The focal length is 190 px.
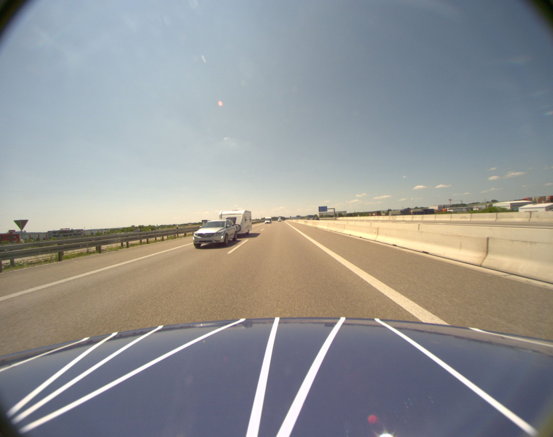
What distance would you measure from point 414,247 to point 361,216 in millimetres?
75497

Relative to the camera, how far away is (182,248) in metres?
12.2

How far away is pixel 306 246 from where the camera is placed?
11.3 meters

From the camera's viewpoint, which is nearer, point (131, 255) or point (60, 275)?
point (60, 275)

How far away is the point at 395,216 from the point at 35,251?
195 ft

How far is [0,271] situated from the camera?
23.8 feet

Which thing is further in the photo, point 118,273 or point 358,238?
point 358,238

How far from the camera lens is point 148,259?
359 inches

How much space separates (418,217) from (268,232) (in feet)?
119

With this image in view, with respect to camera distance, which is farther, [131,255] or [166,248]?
[166,248]

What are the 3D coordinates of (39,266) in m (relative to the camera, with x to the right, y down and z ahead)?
(-11.33, 2.18, 9.24)

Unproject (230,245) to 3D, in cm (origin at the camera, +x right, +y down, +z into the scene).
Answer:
(-302, 162, 1260)

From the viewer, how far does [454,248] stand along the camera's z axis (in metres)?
6.20

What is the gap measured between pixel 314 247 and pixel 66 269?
1084cm

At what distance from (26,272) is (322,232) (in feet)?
64.0

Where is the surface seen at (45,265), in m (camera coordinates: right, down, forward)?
(-11.11, 2.16, 9.28)

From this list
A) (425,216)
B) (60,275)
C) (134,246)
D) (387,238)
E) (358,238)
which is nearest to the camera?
(60,275)

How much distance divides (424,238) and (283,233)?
13488 mm

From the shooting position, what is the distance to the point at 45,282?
5992 mm

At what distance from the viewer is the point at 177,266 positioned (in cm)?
737

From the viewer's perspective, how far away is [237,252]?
10108mm

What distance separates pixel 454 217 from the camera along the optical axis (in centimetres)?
3239

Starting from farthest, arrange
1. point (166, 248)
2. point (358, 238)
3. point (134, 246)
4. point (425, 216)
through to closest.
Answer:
1. point (425, 216)
2. point (134, 246)
3. point (358, 238)
4. point (166, 248)
